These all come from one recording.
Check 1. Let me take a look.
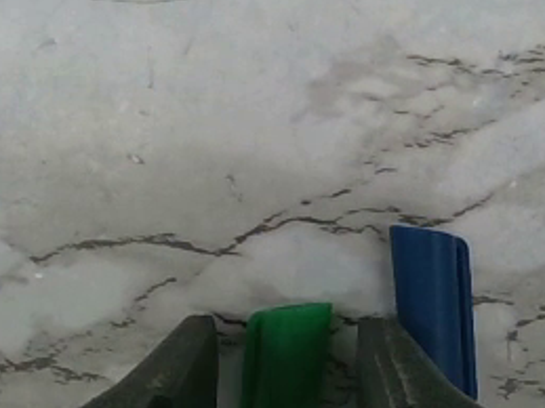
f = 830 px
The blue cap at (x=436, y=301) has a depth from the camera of 146 mm.
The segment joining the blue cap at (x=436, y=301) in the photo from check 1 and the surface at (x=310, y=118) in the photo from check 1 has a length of 40 mm.
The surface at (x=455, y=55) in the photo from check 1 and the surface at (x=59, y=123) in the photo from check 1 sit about 73 mm from each other.
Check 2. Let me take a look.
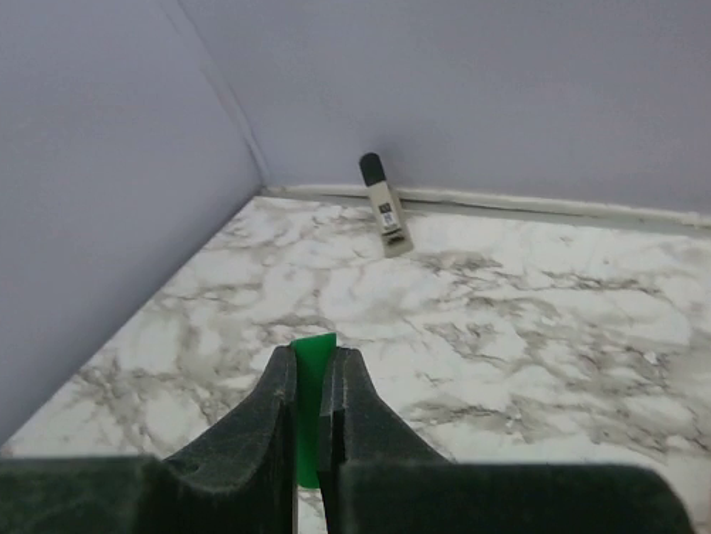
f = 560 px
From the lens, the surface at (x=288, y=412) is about 99 mm away.
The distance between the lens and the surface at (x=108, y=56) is 688 mm.
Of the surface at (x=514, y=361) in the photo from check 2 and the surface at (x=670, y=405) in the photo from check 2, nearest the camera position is the surface at (x=670, y=405) in the photo from check 2.
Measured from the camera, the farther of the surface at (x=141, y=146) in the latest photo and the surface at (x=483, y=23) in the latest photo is the surface at (x=141, y=146) in the latest photo.
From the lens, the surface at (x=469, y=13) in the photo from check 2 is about 525 mm away.
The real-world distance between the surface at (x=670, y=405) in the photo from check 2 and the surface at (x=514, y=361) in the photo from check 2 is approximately 118 mm.
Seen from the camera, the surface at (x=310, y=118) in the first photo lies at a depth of 153 mm.
